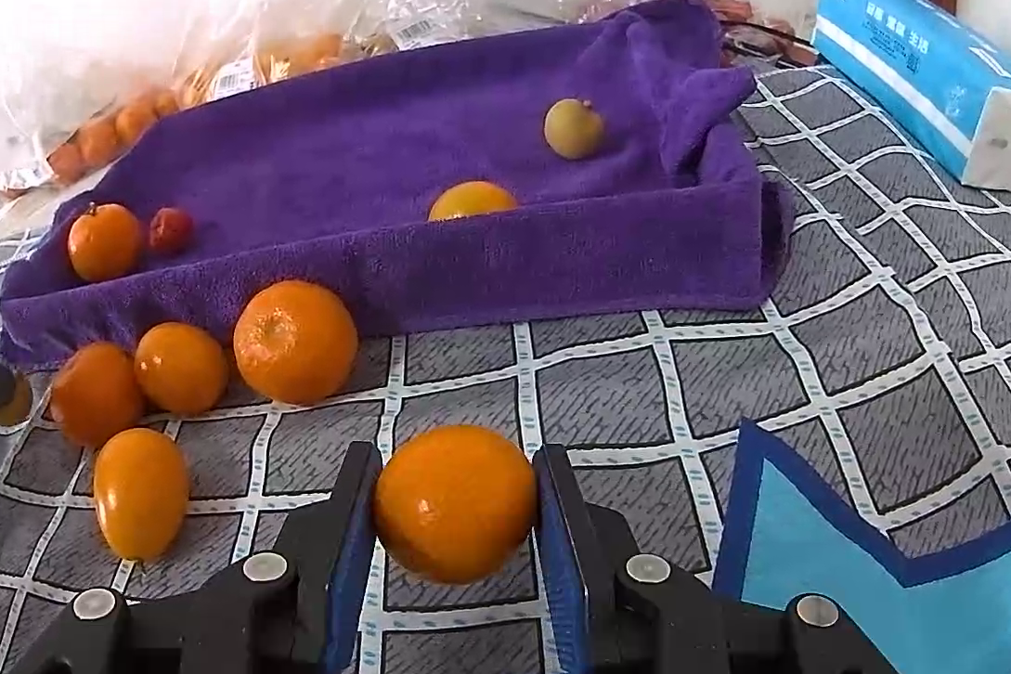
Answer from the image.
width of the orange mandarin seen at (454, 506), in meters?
Looks like 0.029 m.
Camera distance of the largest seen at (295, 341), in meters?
Roughly 0.169 m from the viewpoint.
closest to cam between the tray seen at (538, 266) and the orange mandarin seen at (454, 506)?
The orange mandarin is nearer the lens.
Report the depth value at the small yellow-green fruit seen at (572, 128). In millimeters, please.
The small yellow-green fruit seen at (572, 128) sits about 243 mm away.
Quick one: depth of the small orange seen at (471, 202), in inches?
Roughly 7.6 in.
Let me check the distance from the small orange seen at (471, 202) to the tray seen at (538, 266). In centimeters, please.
I'd say 3.4 cm.
